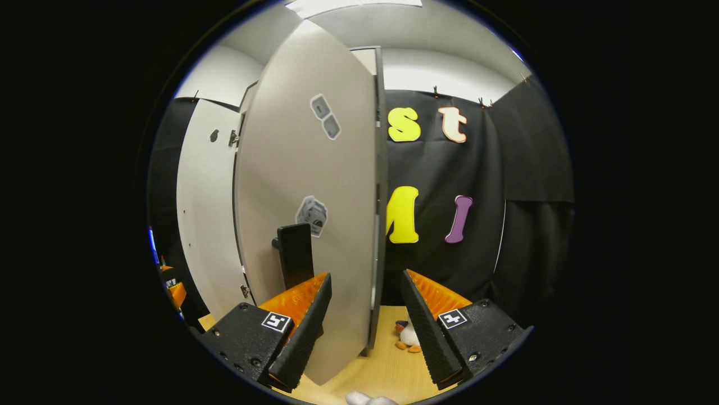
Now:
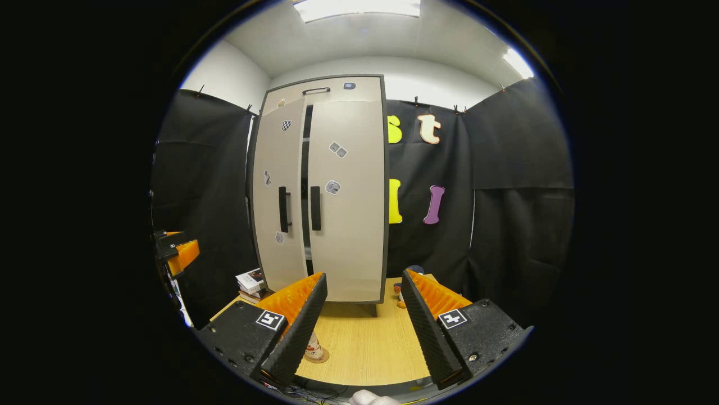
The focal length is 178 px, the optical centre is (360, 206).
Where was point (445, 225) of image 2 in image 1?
[469, 245]
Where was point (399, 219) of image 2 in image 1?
[414, 238]
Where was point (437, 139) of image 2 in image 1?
[463, 137]
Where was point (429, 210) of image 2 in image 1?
[453, 226]
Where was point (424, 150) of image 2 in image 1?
[448, 150]
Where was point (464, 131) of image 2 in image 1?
[492, 128]
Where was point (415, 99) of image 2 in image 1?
[434, 89]
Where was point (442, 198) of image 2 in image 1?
[469, 211]
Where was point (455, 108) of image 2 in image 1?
[480, 101]
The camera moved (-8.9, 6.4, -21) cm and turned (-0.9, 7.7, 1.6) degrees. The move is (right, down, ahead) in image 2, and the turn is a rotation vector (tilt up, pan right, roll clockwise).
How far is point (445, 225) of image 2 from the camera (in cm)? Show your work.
In image 1: (469, 245)
Lens distortion: too large to triangulate
Depth ≈ 114.5 cm
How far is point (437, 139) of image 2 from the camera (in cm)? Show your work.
In image 1: (463, 137)
Lens distortion: too large to triangulate
Depth ≈ 108.6 cm
